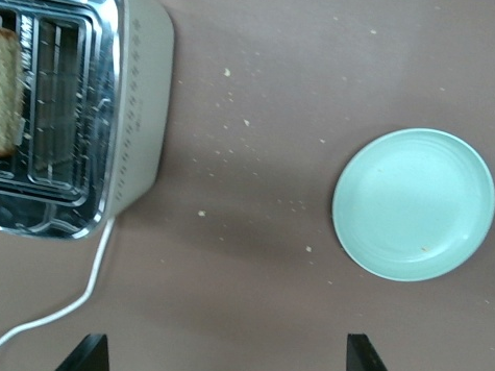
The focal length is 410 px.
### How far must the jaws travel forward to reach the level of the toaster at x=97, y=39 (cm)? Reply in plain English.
About 17.3 centimetres along the axis.

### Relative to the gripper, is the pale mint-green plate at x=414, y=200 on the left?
no

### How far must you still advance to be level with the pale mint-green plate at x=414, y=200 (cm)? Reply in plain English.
Still 35.5 centimetres.

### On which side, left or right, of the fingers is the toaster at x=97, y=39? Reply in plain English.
From what I can see, left.

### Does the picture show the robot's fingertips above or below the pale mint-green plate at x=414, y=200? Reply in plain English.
The robot's fingertips appear below the pale mint-green plate at x=414, y=200 in the picture.

